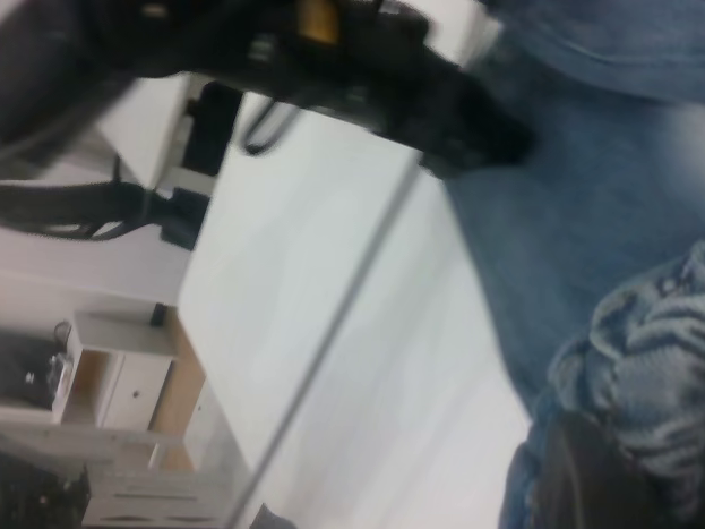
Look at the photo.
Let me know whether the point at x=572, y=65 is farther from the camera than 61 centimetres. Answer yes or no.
no
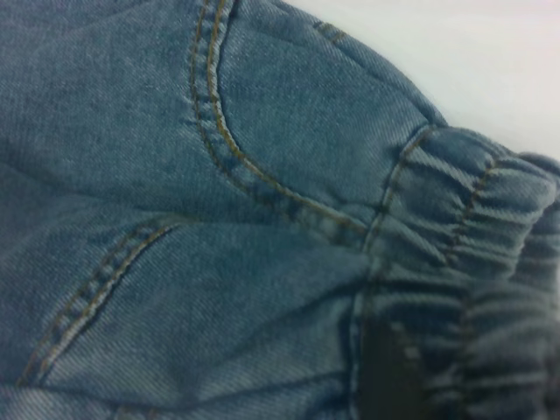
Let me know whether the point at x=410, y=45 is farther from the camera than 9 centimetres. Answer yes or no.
yes
